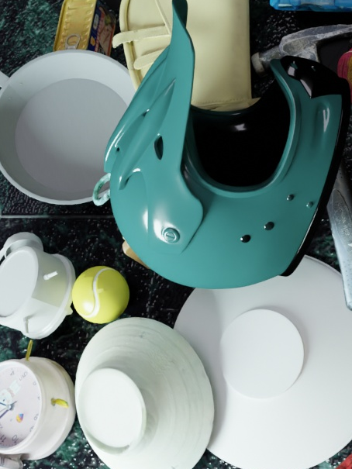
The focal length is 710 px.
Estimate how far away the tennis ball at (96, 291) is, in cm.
81.4
